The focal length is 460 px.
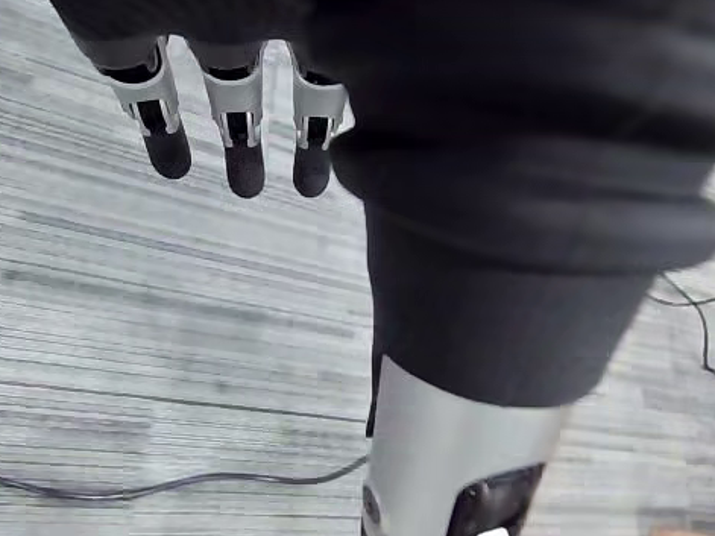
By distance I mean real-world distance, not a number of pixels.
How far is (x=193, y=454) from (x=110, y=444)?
0.279 feet

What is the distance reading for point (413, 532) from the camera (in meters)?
0.09

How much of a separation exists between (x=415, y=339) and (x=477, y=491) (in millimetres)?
30

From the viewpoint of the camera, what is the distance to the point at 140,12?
3.07 inches

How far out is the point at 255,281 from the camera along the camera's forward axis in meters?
0.57

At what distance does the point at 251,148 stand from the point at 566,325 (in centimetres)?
14.7

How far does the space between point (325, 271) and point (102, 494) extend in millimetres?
346

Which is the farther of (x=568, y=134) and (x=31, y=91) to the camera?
(x=31, y=91)

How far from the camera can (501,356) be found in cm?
6.5

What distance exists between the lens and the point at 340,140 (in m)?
0.07

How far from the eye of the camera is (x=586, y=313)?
68 mm

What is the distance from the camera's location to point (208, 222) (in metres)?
0.56

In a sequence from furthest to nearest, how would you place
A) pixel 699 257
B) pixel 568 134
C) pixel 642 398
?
pixel 642 398 → pixel 699 257 → pixel 568 134

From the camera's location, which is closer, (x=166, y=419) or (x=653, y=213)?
(x=653, y=213)

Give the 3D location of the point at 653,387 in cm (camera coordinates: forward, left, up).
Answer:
(87.2, -52.9, -21.4)

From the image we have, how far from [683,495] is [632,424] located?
0.512 ft

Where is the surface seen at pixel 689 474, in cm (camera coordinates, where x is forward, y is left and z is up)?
(86.1, -58.2, -36.1)

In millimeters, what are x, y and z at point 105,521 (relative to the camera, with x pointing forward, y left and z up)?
(451, 250, -250)

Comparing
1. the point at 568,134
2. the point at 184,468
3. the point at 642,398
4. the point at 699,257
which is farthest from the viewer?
the point at 642,398

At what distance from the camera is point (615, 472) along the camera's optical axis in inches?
30.88

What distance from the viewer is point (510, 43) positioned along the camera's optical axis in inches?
1.95

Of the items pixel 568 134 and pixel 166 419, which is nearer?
pixel 568 134

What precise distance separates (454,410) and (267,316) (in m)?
0.51
